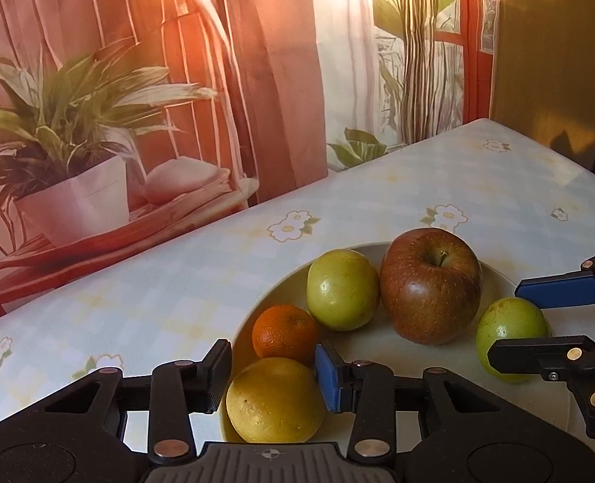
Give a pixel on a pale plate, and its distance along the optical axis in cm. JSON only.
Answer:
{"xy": [411, 359], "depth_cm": 18.5}

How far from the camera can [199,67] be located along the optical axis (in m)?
0.32

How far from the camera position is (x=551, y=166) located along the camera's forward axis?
344 mm

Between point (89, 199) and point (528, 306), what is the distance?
40.8cm

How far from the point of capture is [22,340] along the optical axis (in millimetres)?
223

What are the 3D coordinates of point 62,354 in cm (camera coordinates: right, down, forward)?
(-18.5, 8.7, 21.2)

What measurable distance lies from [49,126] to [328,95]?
336 millimetres

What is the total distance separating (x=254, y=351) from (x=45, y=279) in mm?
345

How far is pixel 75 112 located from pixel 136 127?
7.0 centimetres

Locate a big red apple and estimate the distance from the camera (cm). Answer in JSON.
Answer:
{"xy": [431, 287], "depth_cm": 16.3}

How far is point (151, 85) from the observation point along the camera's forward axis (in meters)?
0.30

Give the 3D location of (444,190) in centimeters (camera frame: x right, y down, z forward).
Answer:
(14.8, -5.3, 32.0)

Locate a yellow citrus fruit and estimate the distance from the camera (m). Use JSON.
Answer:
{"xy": [276, 401], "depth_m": 0.136}

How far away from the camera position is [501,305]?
155 mm

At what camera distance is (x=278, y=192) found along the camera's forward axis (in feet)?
1.54

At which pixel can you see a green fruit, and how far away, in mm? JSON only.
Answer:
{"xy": [342, 290], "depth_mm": 184}

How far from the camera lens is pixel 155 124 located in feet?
1.07

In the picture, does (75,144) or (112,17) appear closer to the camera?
(112,17)

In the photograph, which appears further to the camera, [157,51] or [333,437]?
[157,51]

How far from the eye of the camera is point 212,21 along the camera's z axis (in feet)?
0.95

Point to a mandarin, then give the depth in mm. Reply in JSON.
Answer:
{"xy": [285, 331], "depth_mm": 175}
